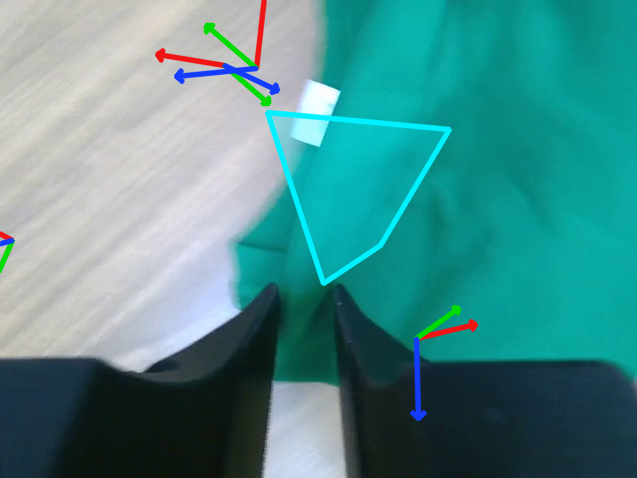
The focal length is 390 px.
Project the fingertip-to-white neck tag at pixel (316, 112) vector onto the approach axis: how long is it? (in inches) 4.0 in
